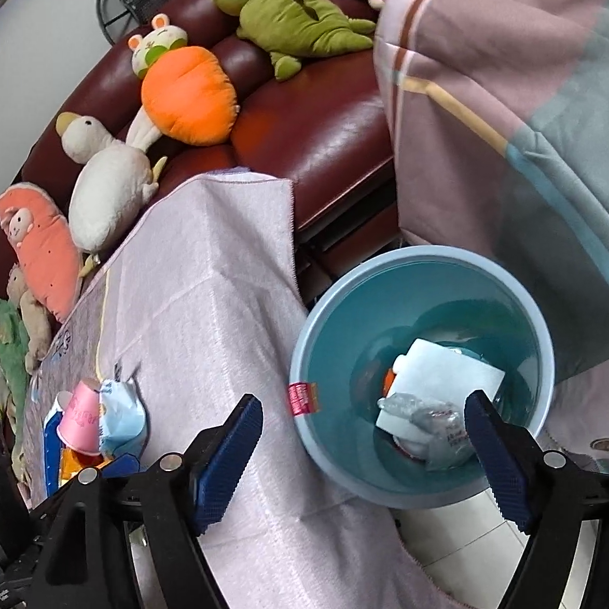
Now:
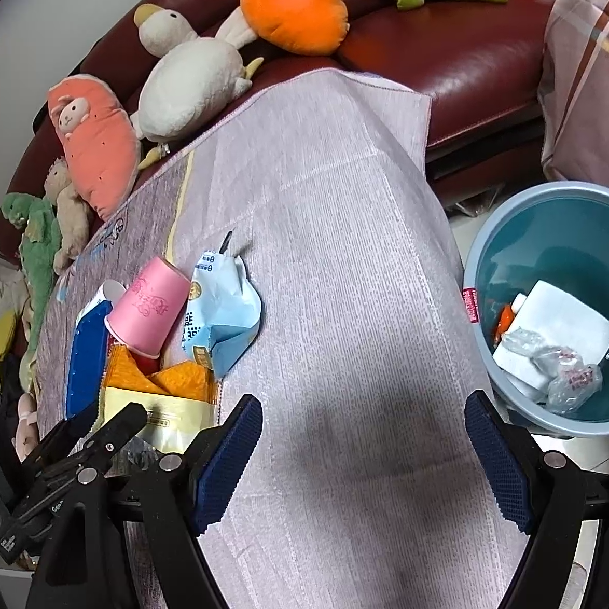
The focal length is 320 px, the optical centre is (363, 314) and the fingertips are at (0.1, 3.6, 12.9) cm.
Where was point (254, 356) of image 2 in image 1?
[148, 452]
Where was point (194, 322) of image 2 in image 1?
[104, 433]
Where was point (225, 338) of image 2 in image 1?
[121, 444]
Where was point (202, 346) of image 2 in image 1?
[108, 451]
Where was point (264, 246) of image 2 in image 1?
[147, 367]
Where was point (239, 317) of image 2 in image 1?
[132, 427]
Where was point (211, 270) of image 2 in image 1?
[111, 393]
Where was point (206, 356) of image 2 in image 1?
[112, 458]
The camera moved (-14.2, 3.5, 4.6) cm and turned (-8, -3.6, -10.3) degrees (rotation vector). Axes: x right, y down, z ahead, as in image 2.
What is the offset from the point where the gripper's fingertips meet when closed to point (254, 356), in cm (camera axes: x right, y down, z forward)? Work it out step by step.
Match in image 1: (148, 452)
Lens distortion: too large to triangulate
Estimated depth ≈ 23.6 cm
Right of the camera ≈ -8.4 cm
Down from the camera ≈ 3.3 cm
Offset = (right, down, depth) − fingertips = (-8.4, 3.3, 23.6) − (0.1, 3.6, 12.9) = (-8.5, -0.3, 10.7) cm
Would closing now pinch that exact spot? no
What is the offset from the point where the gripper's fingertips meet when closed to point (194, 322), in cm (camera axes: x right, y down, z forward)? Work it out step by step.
Match in image 1: (104, 433)
Lens distortion: too large to triangulate
Estimated depth ≈ 21.3 cm
Right of the camera ≈ -12.5 cm
Down from the camera ≈ 0.6 cm
Offset = (right, down, depth) − fingertips = (-12.5, 0.6, 21.3) − (0.1, 3.6, 12.9) = (-12.6, -3.0, 8.4) cm
Would closing now pinch that exact spot? no
